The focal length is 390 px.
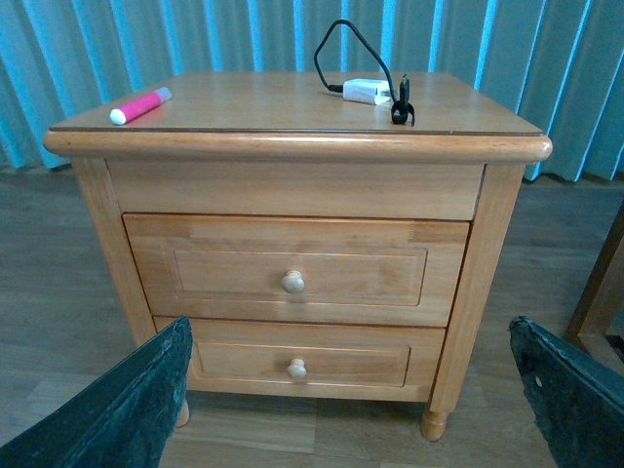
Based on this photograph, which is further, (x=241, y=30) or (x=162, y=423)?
(x=241, y=30)

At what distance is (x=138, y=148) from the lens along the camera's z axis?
367 millimetres

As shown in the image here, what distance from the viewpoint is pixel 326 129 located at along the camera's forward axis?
358 millimetres

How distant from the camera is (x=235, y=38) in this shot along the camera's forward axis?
4.092 feet

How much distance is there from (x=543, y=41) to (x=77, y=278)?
4.844ft

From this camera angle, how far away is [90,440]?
6.1 centimetres

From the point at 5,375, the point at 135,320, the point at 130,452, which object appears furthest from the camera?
the point at 5,375

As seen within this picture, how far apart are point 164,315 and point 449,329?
356 millimetres

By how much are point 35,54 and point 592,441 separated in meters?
1.758

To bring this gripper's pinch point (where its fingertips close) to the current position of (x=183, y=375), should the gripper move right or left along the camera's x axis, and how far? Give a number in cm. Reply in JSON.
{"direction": "left", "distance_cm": 3.9}

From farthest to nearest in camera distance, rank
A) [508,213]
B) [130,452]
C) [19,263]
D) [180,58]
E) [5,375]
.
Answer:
1. [180,58]
2. [19,263]
3. [5,375]
4. [508,213]
5. [130,452]

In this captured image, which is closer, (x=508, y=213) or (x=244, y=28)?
(x=508, y=213)

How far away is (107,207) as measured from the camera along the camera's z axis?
41.5 centimetres

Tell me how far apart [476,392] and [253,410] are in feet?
1.278

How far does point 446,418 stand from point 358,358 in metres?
0.193

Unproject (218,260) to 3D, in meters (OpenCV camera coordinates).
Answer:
(-0.106, 0.025, 0.441)

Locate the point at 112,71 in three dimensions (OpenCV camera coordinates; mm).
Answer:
(-696, -583, 1339)

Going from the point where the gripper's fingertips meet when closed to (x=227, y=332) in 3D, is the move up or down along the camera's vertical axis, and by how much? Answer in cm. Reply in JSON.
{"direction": "down", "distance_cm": 9.9}

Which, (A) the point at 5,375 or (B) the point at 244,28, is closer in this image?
(A) the point at 5,375

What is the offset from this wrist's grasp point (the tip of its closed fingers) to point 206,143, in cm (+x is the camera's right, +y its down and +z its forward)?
(-10.7, -11.1, 26.1)

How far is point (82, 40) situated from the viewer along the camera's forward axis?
1290 millimetres

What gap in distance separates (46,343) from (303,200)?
71.2cm

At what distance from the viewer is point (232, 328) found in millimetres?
496

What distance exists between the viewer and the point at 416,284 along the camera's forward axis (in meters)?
0.438

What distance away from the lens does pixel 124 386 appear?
2.82 inches

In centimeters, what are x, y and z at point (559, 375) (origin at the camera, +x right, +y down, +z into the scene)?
(5.3, 2.9, 8.2)

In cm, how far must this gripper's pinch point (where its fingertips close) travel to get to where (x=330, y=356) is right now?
43.3
